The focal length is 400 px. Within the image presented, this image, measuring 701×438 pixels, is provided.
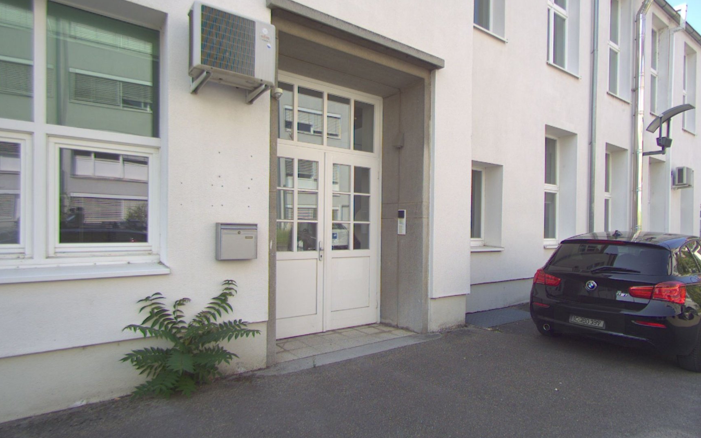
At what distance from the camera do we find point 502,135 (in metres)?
7.30

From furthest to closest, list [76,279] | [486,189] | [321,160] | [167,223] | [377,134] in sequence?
[486,189] → [377,134] → [321,160] → [167,223] → [76,279]

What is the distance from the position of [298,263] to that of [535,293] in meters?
3.02

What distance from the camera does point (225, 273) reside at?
3.71 metres

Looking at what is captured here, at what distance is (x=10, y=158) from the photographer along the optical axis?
3085 mm

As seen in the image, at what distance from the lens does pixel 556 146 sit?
923 cm

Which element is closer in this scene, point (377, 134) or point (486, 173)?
point (377, 134)

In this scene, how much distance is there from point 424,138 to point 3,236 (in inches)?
177

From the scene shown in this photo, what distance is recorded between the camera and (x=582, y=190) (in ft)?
30.2

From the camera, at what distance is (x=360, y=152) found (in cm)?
577

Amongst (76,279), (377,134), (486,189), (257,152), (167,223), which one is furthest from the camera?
(486,189)

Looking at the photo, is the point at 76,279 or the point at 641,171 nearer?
the point at 76,279

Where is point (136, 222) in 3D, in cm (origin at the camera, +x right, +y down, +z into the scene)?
(-191, 3, 360)

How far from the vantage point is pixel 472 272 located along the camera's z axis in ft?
22.5

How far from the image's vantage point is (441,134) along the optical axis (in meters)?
5.54

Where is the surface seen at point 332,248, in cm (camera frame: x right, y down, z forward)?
(-24, 39, 548)

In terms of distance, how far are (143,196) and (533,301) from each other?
454cm

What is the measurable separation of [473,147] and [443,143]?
1.54 meters

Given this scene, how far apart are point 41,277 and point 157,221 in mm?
901

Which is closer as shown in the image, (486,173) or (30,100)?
(30,100)

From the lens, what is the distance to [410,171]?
551 cm

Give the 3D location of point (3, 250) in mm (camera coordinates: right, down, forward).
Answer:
(-2656, 231, 3079)

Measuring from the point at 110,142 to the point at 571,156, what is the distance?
893 cm
